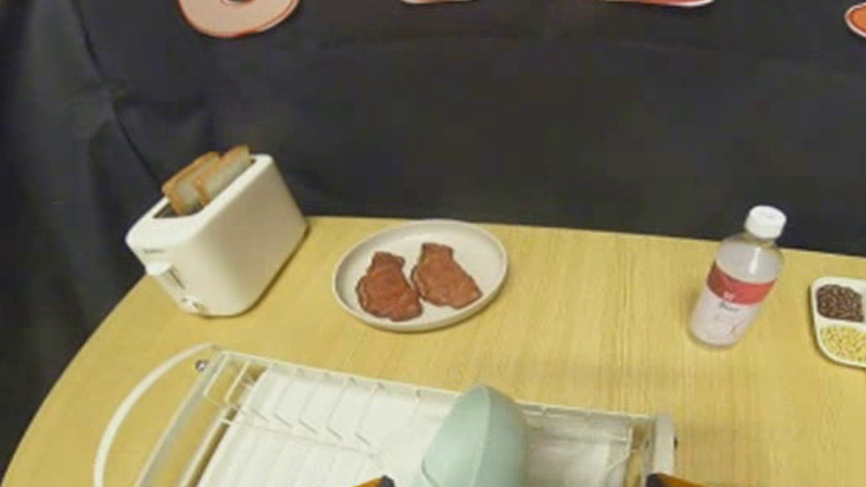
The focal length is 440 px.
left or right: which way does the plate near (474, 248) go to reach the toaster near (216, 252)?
left
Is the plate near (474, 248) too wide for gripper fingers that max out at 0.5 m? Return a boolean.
false
